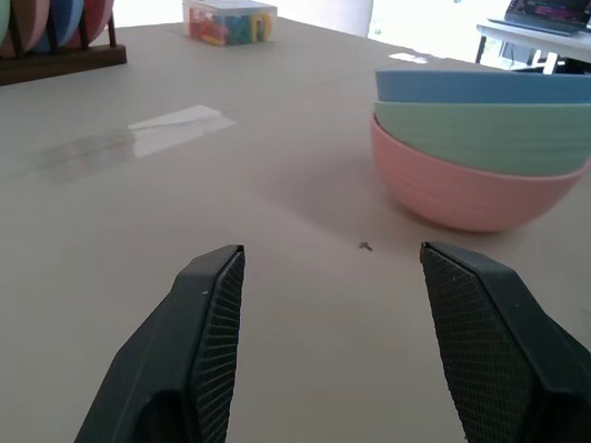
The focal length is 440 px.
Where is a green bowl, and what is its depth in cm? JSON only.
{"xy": [524, 140], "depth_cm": 22.6}
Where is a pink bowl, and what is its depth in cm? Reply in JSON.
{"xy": [458, 197], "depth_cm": 25.0}
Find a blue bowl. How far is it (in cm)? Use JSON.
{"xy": [399, 84], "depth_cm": 25.9}
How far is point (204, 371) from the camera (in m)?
0.065
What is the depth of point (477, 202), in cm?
24.8
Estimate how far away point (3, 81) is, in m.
0.462
